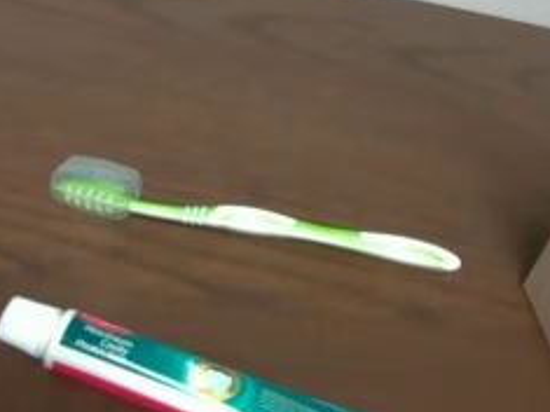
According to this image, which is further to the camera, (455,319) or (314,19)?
(314,19)

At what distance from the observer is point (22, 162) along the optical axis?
0.356 meters

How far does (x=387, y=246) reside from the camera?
358mm

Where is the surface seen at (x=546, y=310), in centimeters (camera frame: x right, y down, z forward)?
(12.3, 4.7, 34.4)

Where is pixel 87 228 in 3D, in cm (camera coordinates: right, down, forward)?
(-8.1, 0.9, 33.4)

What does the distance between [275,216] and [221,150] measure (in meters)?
0.060

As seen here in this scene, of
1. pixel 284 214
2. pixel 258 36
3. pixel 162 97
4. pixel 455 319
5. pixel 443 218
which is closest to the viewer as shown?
pixel 455 319

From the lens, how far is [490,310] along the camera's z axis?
35.0cm

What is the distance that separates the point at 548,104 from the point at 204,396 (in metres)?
0.361

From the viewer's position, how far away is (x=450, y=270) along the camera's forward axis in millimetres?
364

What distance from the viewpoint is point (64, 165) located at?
1.130ft

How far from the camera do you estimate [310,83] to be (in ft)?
1.536

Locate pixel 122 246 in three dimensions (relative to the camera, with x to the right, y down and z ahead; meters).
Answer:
(-0.065, 0.017, 0.330)

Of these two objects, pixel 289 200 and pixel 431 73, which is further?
pixel 431 73

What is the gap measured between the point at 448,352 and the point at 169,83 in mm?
217

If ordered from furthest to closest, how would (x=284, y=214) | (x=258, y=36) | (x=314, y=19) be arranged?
(x=314, y=19) > (x=258, y=36) > (x=284, y=214)

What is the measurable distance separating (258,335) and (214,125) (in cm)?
14.4

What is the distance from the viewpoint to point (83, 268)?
1.035 feet

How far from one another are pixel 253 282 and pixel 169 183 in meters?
0.070

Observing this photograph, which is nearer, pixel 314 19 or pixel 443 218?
pixel 443 218

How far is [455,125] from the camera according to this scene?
0.470 metres

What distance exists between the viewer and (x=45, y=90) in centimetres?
40.4

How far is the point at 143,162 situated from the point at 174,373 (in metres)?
0.138
